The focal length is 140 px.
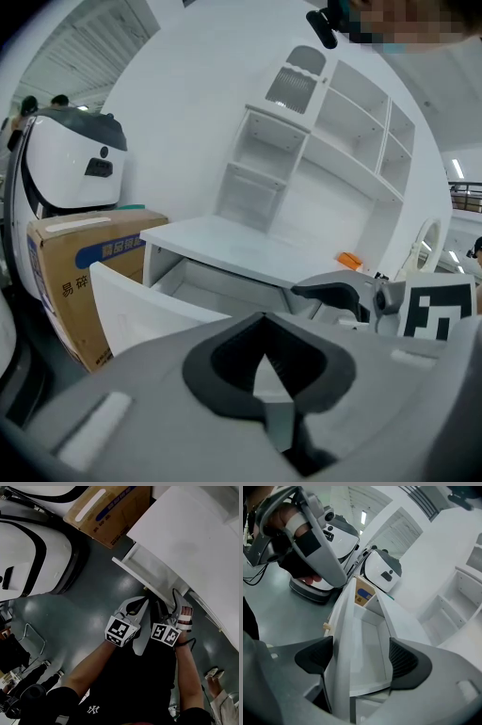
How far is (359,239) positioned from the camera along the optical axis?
2.639 ft

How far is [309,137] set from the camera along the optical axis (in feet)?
1.640

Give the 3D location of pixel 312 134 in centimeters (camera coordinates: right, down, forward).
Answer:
(28.7, -45.6, 47.4)

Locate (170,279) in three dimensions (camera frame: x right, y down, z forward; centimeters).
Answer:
(-18.6, 9.9, 35.6)

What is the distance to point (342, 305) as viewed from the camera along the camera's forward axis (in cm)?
15.3

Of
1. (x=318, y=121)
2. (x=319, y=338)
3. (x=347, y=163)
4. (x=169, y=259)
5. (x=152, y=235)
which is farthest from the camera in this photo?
(x=318, y=121)

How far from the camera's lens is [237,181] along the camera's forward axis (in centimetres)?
76.2

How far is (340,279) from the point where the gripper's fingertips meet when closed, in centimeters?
11.0

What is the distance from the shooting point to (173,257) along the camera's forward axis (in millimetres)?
396

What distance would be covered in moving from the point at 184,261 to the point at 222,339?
415 mm

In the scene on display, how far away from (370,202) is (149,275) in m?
1.235

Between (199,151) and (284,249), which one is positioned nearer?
(284,249)

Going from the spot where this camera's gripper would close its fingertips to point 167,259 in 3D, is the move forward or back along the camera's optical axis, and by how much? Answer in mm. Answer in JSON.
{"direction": "forward", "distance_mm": 252}

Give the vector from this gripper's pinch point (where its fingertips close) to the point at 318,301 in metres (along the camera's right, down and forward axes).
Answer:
(0.145, 0.082, 0.163)

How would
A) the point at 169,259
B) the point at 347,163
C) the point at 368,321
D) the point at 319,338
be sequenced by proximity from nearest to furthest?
the point at 319,338, the point at 368,321, the point at 169,259, the point at 347,163

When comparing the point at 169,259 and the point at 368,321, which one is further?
the point at 169,259

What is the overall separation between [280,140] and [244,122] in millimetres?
228

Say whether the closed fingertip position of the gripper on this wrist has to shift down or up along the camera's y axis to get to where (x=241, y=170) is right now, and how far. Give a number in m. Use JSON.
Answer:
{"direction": "up", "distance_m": 0.360}

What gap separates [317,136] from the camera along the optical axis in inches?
18.54

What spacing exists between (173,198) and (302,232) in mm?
806

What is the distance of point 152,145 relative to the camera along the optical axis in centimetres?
73.8

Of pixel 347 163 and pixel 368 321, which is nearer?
pixel 368 321

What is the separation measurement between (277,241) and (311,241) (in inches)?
14.52

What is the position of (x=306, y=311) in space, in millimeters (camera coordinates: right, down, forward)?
(155, 172, 299)

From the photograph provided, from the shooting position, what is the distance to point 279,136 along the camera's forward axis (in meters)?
0.585

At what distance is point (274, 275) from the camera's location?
0.813 feet

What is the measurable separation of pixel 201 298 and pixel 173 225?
0.742ft
